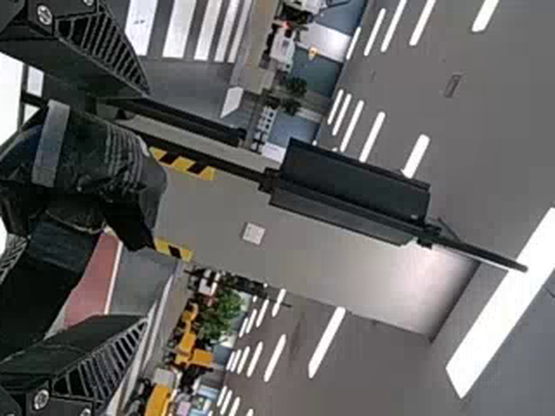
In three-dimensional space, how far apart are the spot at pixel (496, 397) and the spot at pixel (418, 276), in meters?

0.82 m

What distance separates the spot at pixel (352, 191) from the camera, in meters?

The spot at pixel (352, 191) sits about 1.68 m away.

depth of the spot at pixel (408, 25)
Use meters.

6.40 m from the camera.

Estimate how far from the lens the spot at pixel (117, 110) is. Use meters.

2.41 m, roughly.

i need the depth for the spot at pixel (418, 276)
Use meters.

It's 2.56 m away.

